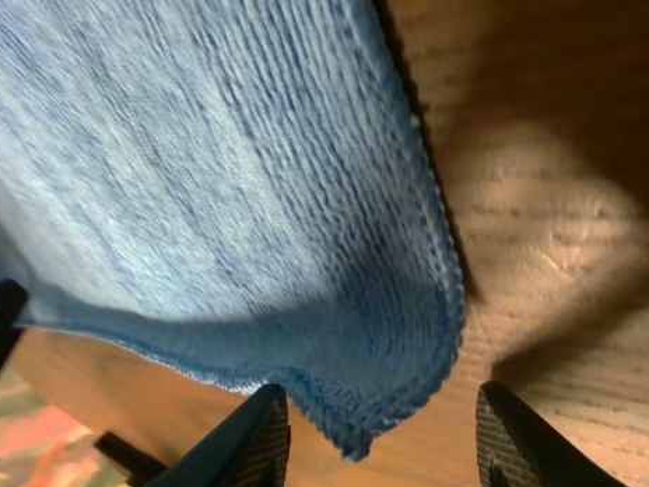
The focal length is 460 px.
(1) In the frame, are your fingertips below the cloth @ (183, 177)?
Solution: Yes.
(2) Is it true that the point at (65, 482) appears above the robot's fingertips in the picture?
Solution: No.
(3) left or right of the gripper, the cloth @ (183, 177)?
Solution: Left.
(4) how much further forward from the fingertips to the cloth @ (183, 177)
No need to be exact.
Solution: 3cm.
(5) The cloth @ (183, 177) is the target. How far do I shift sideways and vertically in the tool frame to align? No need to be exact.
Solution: 5cm to the left; 4cm up.
